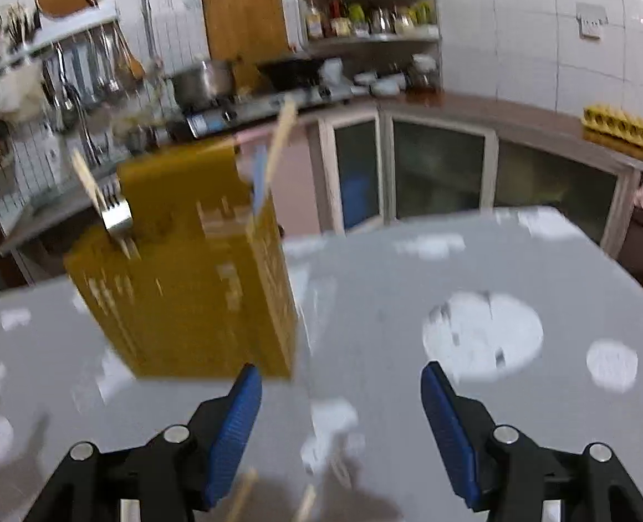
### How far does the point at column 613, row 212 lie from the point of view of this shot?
The depth is 75.9 cm.

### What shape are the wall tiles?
Roughly square

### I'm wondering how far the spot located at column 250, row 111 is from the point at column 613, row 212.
They're about 125.5 cm apart.

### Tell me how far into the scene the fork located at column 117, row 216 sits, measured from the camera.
The depth is 24.7 cm.

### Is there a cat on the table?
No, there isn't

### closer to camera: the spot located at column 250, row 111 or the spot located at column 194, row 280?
The closer one is the spot located at column 194, row 280.

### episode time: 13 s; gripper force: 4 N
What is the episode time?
The episode time is 13 s.

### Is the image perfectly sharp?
No, somewhat blurry

